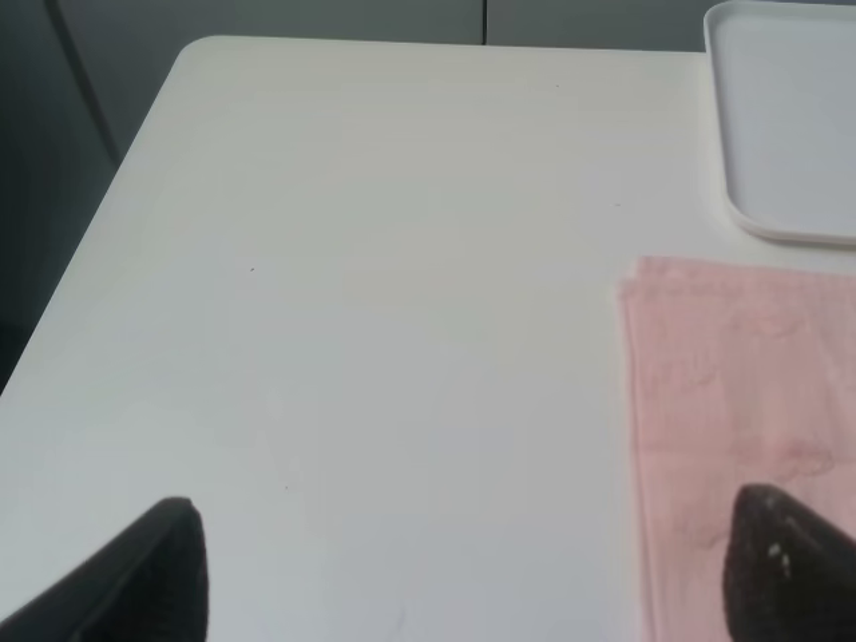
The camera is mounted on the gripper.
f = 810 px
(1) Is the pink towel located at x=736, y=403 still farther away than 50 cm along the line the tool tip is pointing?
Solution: no
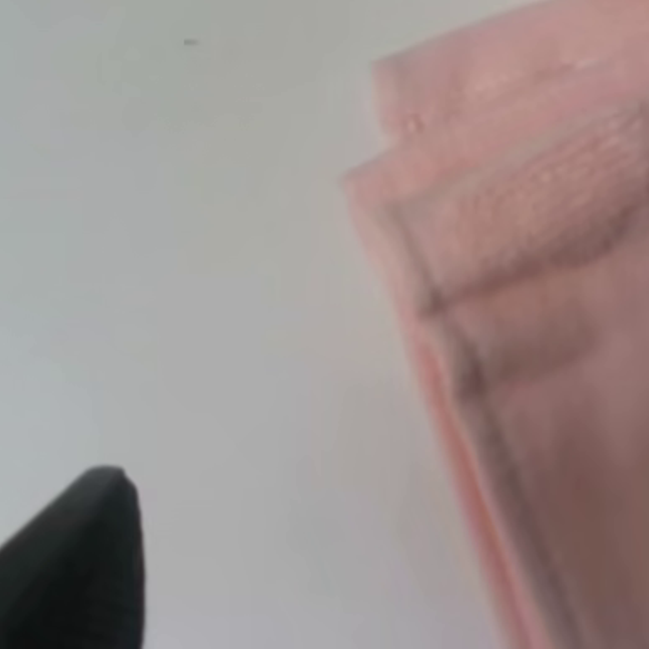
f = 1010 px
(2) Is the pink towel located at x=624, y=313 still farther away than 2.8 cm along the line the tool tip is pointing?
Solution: yes
